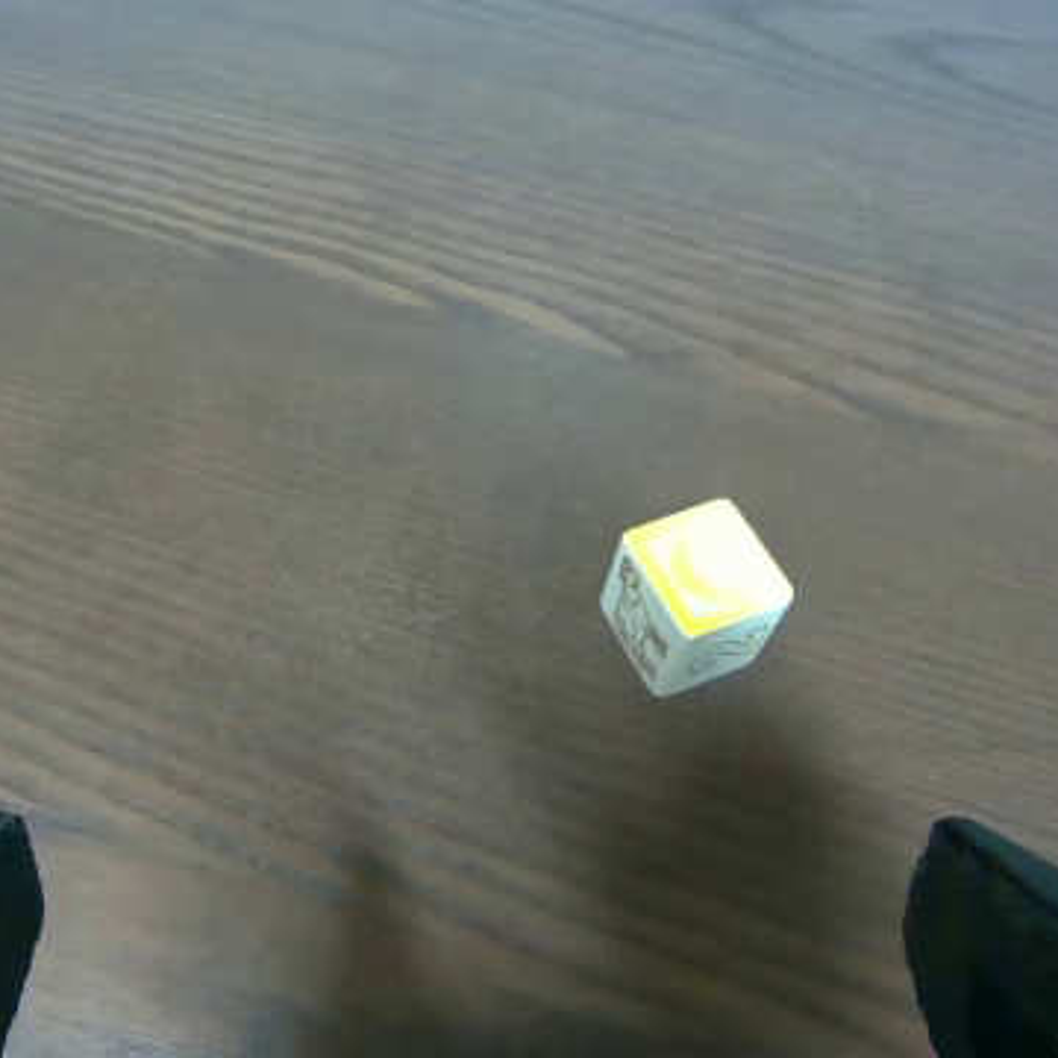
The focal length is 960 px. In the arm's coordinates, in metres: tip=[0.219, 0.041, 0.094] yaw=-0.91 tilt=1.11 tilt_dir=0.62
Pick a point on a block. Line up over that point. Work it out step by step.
Block: at (697, 592)
Where the gripper would land: (416, 1047)
Error right in the image ≈ 0.058 m
Error up in the image ≈ 0.085 m
Image right, in the arm's axes = (cos(yaw), sin(yaw)) = (cos(-0.91), sin(-0.91)) = (0.614, -0.790)
Image up, in the arm's axes = (-sin(yaw), cos(yaw)) = (0.790, 0.614)
Move = error right × image right + error up × image up = 0.058 × (0.614, -0.790) + 0.085 × (0.790, 0.614) = (0.103, 0.006) m
Goal = tip + move = (0.219, 0.041) + (0.103, 0.006) = (0.322, 0.047) m
Length of the move = √(0.103² + 0.006²) = 0.103 m
Lined up to begin with (within 0.02 m)? 0.103 ≥ 0.02, so no
